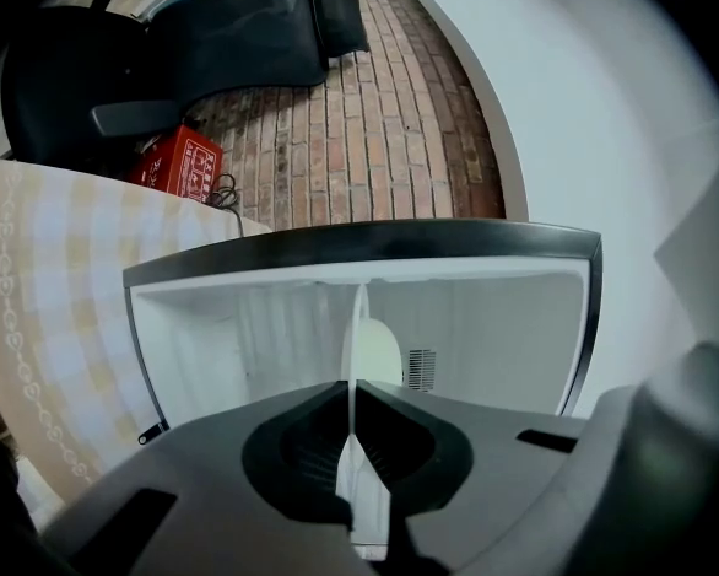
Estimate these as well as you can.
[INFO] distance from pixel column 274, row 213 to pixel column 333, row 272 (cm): 52.8
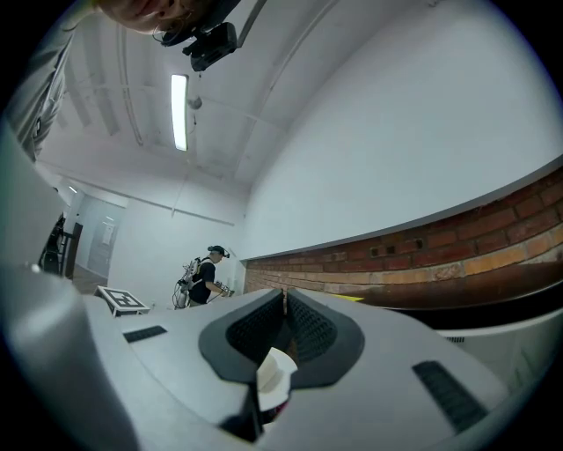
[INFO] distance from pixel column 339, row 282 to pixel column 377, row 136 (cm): 72.3
